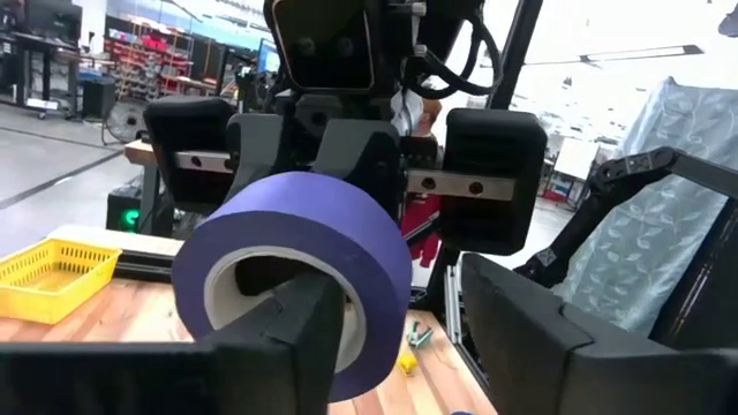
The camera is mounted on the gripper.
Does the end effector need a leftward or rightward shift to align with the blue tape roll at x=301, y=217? Left.
